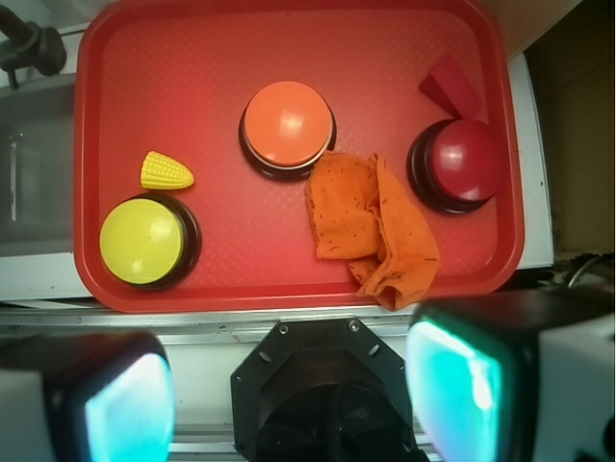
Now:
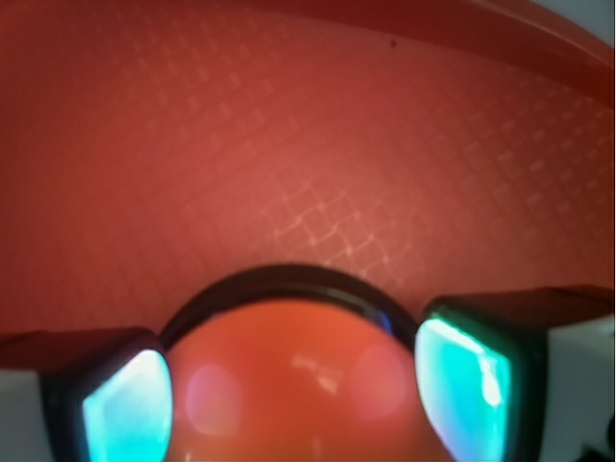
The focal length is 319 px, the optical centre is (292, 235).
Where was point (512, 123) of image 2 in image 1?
[346, 40]
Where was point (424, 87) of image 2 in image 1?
[313, 36]
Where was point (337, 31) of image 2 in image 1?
[279, 26]
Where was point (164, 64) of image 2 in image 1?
[223, 51]
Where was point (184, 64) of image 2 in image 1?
[230, 49]
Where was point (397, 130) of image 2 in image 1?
[307, 53]
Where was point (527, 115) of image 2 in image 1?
[352, 35]
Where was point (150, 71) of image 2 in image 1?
[219, 54]
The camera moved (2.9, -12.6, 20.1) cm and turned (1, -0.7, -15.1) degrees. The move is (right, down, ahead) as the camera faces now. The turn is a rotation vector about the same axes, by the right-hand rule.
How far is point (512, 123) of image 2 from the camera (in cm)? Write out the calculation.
Same point in image 1: (346, 40)
Lens distortion: too large to triangulate
Estimated depth ≈ 10.4 cm
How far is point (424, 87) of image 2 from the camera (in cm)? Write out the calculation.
Same point in image 1: (313, 36)
Lens distortion: too large to triangulate
Estimated depth ≈ 10.4 cm
